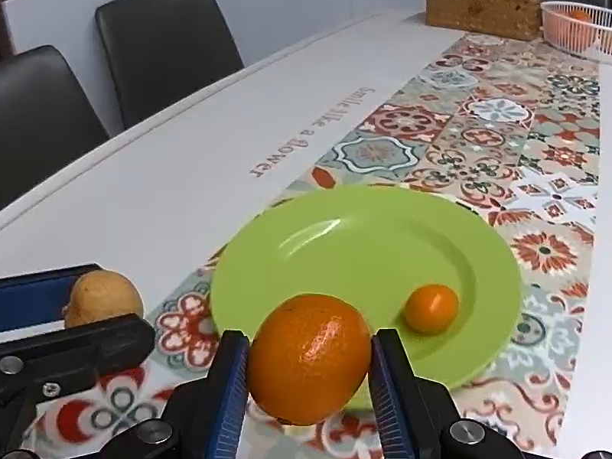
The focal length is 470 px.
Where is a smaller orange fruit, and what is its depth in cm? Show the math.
Position in the image: (431, 308)
Endpoints: (419, 332), (443, 285)
Apparent size = sqrt((443 - 419)**2 + (332 - 285)**2) = 53 px
Real size ~ 3.2 cm
Distance = focal length * real size / apparent size = 470 * 3.2 / 53 = 28.4 cm
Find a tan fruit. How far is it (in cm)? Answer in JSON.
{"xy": [104, 294], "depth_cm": 13.6}
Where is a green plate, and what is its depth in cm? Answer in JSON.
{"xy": [363, 245], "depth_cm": 36.8}
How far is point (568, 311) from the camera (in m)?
0.297
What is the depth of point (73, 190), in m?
0.500
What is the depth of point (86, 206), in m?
0.467
